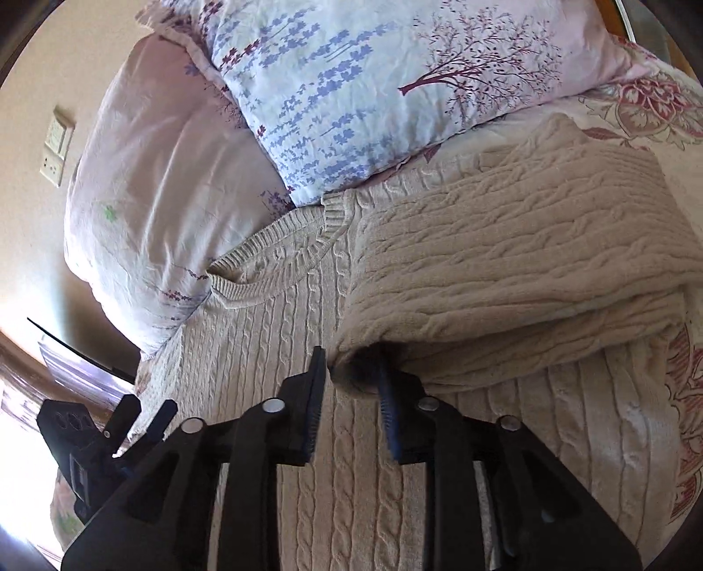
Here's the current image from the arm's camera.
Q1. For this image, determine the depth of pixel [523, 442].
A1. Approximately 5.4 centimetres

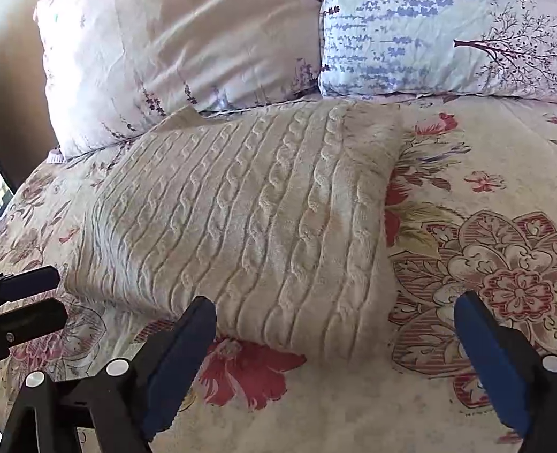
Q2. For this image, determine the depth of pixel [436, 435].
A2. Approximately 10.9 centimetres

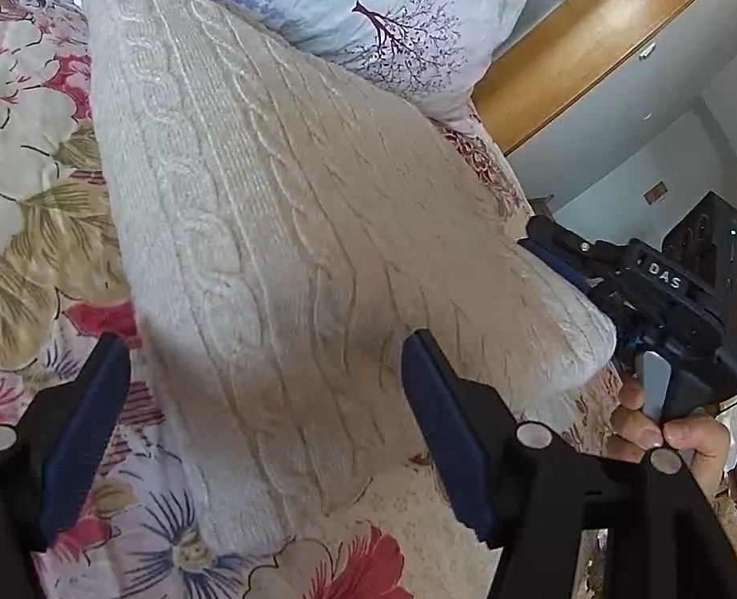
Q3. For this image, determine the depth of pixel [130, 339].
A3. Approximately 13.8 centimetres

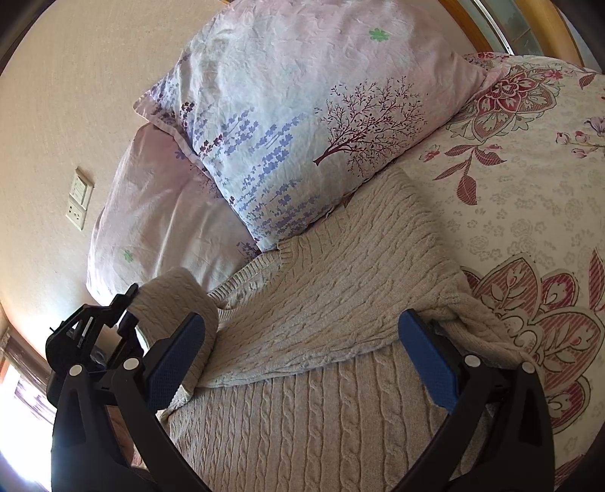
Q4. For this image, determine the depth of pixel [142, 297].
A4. Approximately 21.0 centimetres

